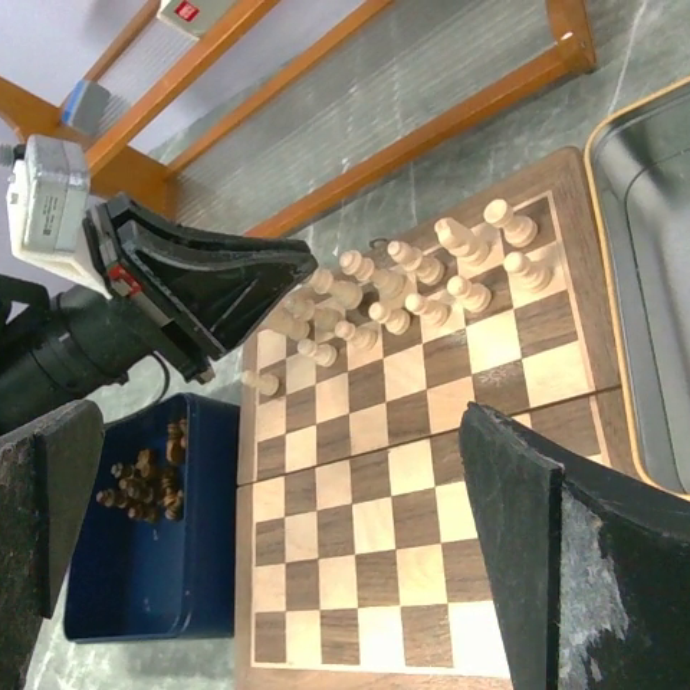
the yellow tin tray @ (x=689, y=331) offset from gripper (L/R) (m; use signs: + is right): 0.19
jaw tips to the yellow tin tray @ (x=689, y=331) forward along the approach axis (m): 0.11
